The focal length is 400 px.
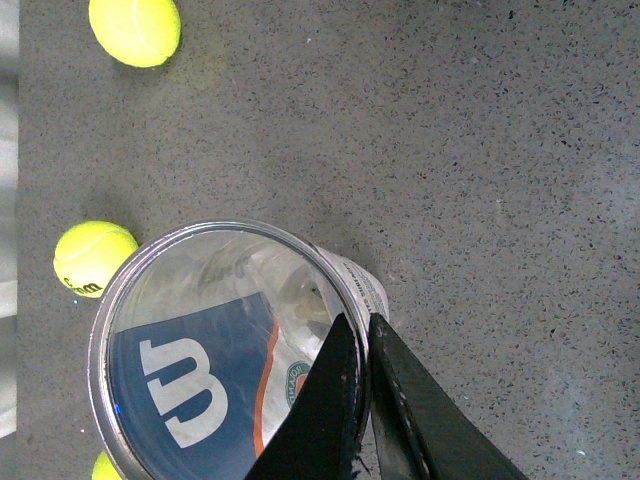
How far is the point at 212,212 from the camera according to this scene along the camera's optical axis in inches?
13.59

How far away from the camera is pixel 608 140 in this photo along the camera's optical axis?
0.767 feet

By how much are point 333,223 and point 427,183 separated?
0.243 ft

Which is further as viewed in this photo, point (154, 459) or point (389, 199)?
point (389, 199)

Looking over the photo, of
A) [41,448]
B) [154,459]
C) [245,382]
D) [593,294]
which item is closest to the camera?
[154,459]

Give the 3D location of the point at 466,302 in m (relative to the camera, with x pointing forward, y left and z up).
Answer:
(0.268, -0.099, -0.038)

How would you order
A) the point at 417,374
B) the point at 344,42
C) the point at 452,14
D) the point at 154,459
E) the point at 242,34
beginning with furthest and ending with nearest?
the point at 242,34
the point at 344,42
the point at 452,14
the point at 154,459
the point at 417,374

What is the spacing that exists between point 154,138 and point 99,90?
3.49 inches

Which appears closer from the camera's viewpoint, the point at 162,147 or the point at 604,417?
the point at 604,417

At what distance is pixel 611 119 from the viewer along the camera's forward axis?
23.3 cm

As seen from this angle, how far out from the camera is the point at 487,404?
0.877 ft

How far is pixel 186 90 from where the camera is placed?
34.8cm

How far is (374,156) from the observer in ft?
0.943

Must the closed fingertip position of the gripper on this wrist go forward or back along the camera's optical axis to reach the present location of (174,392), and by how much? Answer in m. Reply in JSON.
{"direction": "forward", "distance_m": 0.022}

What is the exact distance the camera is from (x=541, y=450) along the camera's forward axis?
0.257m

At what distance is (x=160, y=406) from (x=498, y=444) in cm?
23.9

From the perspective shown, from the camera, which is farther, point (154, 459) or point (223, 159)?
point (223, 159)

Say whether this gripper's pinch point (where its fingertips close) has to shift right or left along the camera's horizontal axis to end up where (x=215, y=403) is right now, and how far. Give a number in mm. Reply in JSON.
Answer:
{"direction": "left", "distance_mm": 43}

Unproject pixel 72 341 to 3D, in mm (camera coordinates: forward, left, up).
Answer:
(431, 269, -104)

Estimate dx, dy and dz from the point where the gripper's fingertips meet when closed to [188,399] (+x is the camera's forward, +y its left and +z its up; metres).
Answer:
(0.024, 0.050, -0.027)

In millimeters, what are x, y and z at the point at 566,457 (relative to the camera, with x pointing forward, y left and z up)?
(252, -158, -135)

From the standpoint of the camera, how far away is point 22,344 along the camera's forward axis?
18.34 inches

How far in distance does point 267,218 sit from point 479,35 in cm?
19.7

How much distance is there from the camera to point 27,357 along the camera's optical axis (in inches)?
18.23

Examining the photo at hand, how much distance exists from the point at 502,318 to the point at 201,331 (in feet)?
0.666

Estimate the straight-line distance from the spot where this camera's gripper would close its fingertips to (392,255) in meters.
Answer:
0.190

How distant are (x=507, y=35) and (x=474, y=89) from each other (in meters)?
0.037
